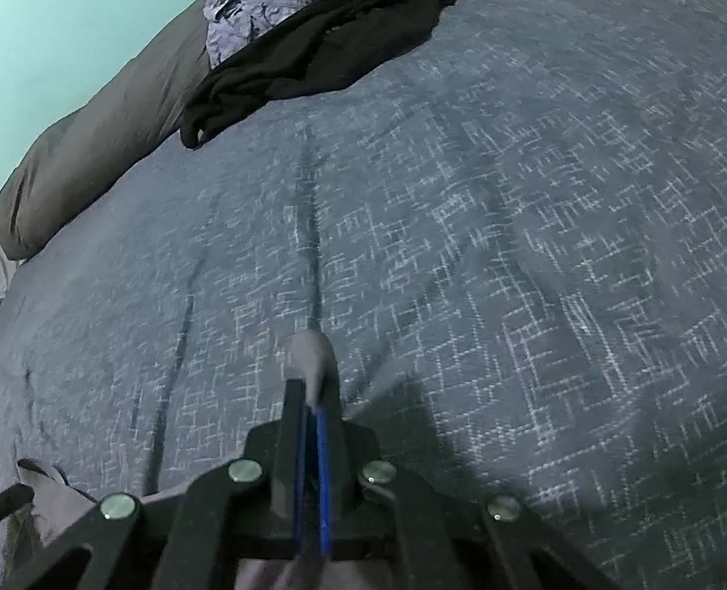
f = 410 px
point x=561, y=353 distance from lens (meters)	0.137
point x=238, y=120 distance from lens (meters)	0.506
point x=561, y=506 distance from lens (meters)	0.107
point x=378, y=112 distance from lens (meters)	0.316
